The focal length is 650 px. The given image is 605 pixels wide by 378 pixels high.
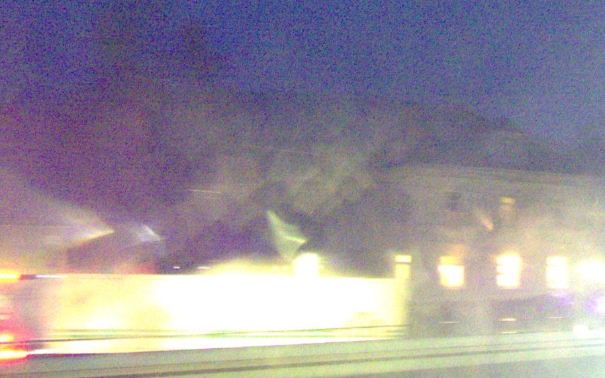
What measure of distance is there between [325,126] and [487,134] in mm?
20658

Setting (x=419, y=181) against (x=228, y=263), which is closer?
(x=228, y=263)

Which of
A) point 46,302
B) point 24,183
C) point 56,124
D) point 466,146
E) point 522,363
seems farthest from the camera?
point 466,146

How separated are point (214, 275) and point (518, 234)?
970 inches

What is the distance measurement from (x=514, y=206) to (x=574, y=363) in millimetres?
37249

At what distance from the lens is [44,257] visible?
83.9 feet

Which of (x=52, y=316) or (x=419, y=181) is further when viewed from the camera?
(x=419, y=181)

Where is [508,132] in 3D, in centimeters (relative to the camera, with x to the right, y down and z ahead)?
(1394, -374, 4312)

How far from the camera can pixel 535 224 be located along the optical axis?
142ft

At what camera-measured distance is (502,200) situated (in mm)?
42933

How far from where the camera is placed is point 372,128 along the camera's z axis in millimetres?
26672

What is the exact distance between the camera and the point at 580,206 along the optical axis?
44654 millimetres

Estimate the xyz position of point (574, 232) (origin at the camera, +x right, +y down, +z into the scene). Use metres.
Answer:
(19.47, 2.82, 44.39)

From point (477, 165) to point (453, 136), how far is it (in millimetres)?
3654

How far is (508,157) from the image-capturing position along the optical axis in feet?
140

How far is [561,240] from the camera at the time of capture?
43945 millimetres

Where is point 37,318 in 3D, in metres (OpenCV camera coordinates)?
(-9.70, 4.69, 25.35)

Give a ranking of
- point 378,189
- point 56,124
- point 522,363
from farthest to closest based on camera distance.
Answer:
point 378,189
point 56,124
point 522,363

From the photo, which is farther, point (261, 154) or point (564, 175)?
point (564, 175)

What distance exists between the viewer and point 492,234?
3933 centimetres

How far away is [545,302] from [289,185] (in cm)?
2155

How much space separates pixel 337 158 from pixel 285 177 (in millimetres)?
2202

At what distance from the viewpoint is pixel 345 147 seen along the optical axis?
2655 cm
